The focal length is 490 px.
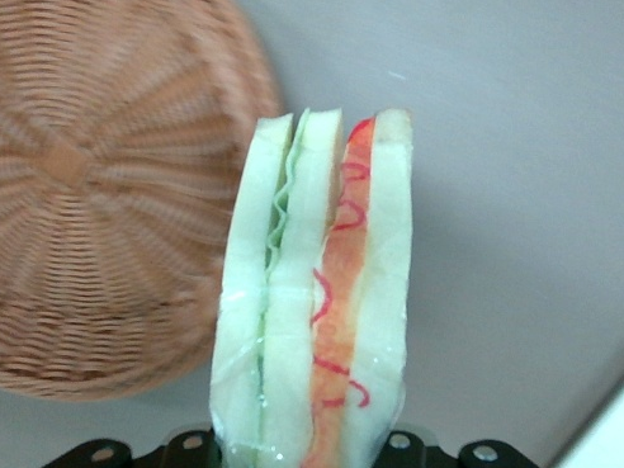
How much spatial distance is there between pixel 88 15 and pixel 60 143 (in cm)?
7.9

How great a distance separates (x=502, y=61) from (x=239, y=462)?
26.8cm

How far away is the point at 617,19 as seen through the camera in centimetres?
27.2

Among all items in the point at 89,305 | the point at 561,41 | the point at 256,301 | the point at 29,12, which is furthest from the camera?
the point at 89,305

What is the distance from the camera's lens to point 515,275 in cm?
31.8

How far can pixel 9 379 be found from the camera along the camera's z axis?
323 millimetres

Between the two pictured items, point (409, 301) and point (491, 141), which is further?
point (409, 301)

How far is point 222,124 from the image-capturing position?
30.4 cm

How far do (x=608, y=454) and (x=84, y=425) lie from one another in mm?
396

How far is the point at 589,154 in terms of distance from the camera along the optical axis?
29.2cm

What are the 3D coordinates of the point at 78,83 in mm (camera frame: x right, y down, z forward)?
(-141, -91, 308)

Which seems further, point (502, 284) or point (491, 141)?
point (502, 284)

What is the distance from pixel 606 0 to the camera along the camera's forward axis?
0.270 metres

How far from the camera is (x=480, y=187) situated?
30.6 centimetres

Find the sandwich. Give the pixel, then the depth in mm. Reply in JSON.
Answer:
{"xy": [313, 326], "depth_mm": 117}

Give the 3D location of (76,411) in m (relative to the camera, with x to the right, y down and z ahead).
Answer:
(-0.181, 0.137, 0.390)

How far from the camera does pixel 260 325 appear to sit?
0.396ft

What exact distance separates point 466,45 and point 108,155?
0.229 meters
